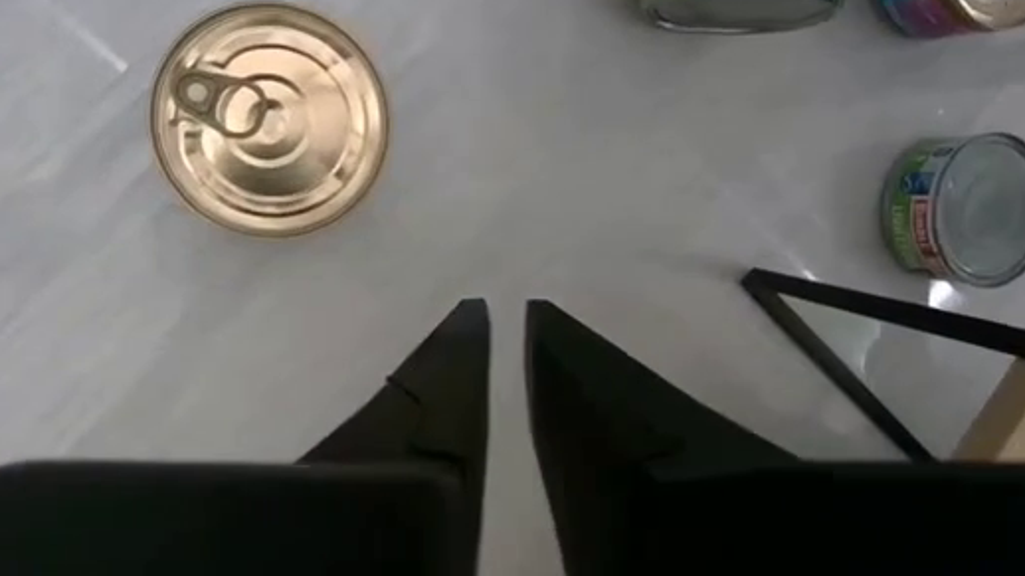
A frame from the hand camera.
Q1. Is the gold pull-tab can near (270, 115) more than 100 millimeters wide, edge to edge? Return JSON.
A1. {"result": false}

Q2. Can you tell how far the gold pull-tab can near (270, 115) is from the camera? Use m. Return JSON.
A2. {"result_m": 0.234}

